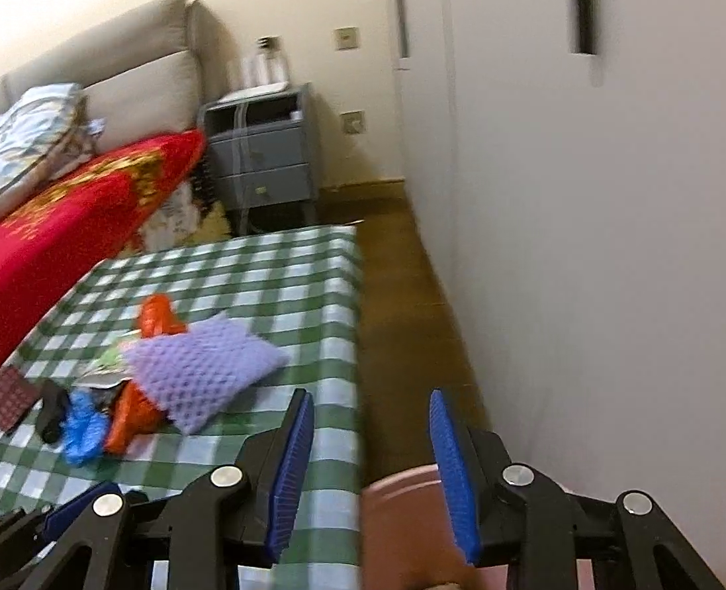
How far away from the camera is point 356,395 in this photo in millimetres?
355

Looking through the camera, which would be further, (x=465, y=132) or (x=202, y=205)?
(x=202, y=205)

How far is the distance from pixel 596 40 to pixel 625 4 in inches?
1.66

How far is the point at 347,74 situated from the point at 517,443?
140.5cm

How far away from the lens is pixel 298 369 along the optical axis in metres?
0.38

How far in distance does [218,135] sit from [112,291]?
77.8 cm

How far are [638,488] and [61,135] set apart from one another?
1486 mm

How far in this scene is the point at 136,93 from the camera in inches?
42.93

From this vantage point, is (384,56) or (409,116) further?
(384,56)

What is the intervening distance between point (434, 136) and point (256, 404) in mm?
695

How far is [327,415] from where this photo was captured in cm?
32.5

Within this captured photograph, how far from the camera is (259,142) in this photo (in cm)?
118.3

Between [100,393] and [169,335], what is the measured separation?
104mm

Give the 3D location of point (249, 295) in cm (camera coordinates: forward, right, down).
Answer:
(50.3, -14.4, 0.1)

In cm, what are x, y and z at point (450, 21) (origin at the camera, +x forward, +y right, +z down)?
(52.6, 13.5, -43.3)

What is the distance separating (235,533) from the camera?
6.5 centimetres

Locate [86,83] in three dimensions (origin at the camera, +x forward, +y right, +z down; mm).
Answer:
(1068, -1002, -767)

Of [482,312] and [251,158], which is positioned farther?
[251,158]

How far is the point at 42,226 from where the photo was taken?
1.848 feet

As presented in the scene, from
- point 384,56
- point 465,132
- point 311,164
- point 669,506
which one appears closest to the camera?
point 669,506

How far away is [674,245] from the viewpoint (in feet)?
0.57

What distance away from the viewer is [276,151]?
1.20 metres

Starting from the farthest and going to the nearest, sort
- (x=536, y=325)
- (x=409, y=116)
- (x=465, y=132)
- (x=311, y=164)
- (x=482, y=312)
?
(x=311, y=164)
(x=409, y=116)
(x=482, y=312)
(x=465, y=132)
(x=536, y=325)
